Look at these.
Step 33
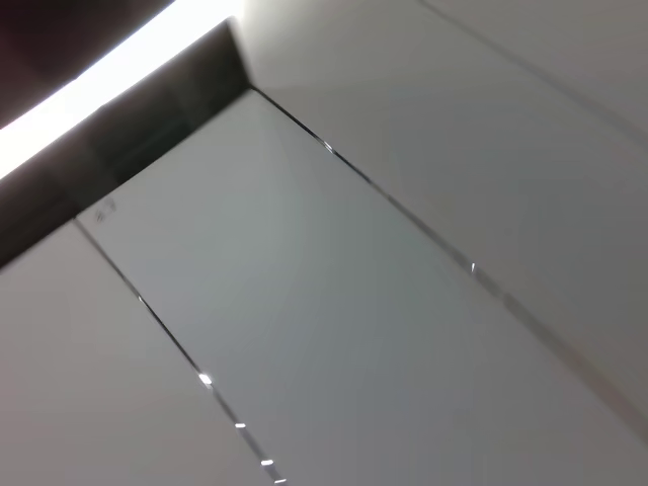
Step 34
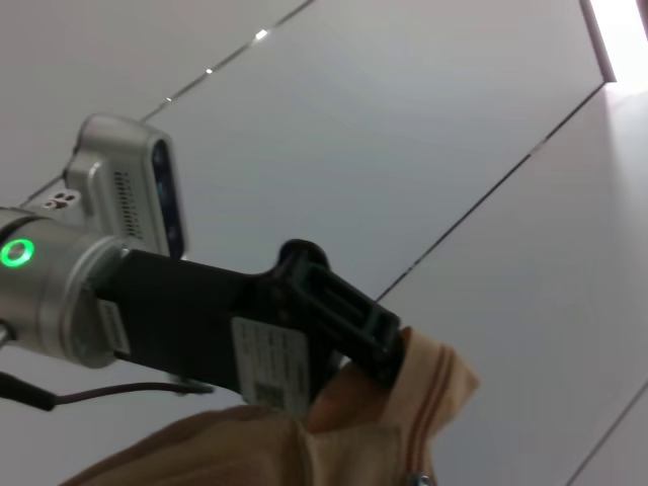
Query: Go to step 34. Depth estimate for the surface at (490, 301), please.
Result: 810mm.
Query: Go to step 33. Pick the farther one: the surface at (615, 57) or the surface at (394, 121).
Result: The surface at (394, 121).
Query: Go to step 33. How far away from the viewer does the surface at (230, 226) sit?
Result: 1002mm.
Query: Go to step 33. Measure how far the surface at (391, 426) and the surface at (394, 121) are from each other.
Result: 418mm.
